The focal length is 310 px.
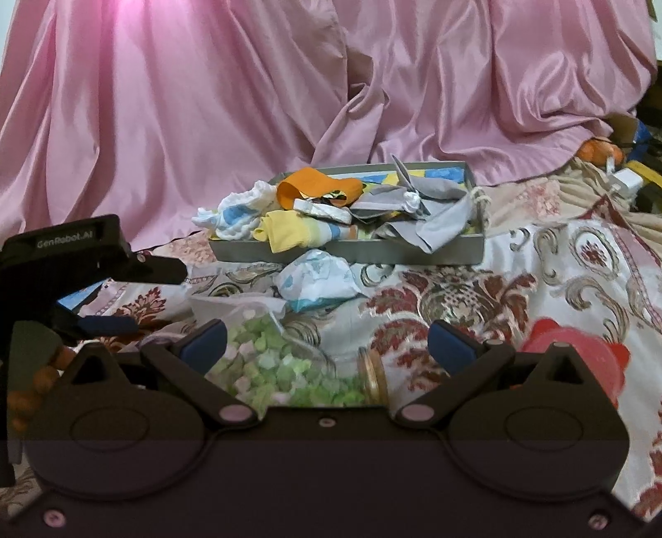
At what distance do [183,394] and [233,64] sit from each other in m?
0.689

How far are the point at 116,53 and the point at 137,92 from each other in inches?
5.28

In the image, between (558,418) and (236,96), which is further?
(236,96)

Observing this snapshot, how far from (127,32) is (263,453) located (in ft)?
2.663

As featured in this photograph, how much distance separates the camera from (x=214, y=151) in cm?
60.1

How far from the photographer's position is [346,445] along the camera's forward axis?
1.87 inches

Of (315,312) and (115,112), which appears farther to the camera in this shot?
(115,112)

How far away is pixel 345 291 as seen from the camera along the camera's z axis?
11.50 inches

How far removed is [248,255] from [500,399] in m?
0.377

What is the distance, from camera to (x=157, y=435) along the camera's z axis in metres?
0.044

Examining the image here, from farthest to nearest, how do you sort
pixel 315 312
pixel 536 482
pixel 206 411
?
pixel 315 312 → pixel 206 411 → pixel 536 482

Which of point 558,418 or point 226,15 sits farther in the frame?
point 226,15

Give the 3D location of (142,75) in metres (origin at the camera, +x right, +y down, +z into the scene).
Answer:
(-0.408, -0.391, 0.492)

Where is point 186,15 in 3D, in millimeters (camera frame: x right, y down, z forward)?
(-312, -521, 460)

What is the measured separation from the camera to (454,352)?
0.104 m

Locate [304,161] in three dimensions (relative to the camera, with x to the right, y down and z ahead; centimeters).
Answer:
(-6.2, -22.4, 70.1)

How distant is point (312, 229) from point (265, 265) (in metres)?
0.099

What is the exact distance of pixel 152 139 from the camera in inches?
21.61

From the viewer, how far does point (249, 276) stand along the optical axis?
383mm

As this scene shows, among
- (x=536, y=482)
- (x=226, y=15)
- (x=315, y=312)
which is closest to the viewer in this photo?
(x=536, y=482)

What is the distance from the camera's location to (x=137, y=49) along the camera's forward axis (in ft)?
1.535

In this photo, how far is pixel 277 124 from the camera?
25.02 inches

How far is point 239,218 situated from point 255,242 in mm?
44
